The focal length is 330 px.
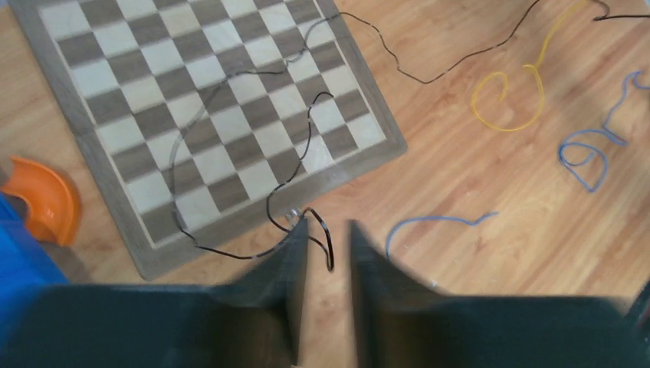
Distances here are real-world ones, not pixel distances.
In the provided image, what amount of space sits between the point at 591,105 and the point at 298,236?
53.3 centimetres

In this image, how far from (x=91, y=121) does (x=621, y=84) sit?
2.228 feet

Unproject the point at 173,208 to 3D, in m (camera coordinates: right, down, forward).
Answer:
(-0.143, 0.020, 0.299)

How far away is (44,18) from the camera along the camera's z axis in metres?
0.30

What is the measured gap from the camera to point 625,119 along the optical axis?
1.567 ft

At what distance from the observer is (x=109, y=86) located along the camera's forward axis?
0.30 m

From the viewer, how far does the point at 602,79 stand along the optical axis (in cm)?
47.9

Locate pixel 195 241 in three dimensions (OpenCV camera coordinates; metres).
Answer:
(-0.123, 0.050, 0.300)

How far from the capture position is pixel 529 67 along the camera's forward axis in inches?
17.74

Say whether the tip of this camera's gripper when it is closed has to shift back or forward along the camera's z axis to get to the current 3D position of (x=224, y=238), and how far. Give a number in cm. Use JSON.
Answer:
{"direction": "forward", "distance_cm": 15.7}

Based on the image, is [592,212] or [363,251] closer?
[363,251]

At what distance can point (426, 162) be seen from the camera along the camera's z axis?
1.287 ft

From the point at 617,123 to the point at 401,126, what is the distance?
341mm

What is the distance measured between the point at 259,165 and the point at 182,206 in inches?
3.12

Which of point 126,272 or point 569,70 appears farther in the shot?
point 569,70

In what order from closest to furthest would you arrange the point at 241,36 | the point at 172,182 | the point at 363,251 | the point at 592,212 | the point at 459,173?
the point at 363,251 < the point at 172,182 < the point at 241,36 < the point at 459,173 < the point at 592,212

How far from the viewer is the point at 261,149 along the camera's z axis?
1.067 ft

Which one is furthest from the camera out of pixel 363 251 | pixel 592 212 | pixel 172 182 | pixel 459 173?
pixel 592 212

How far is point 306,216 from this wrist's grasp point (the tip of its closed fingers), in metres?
0.20

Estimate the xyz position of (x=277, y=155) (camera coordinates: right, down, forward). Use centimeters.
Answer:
(-5.2, -3.1, 32.8)

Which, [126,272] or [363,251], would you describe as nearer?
[363,251]

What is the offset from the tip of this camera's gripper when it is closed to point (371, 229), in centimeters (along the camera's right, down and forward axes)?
(4.6, 2.9, 21.5)

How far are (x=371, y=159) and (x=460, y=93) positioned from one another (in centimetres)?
16.5

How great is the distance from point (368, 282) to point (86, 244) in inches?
12.52

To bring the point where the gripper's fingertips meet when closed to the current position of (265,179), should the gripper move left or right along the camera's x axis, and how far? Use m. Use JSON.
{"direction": "left", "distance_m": 0.062}

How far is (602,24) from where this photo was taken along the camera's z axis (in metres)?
0.49

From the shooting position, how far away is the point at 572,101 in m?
0.46
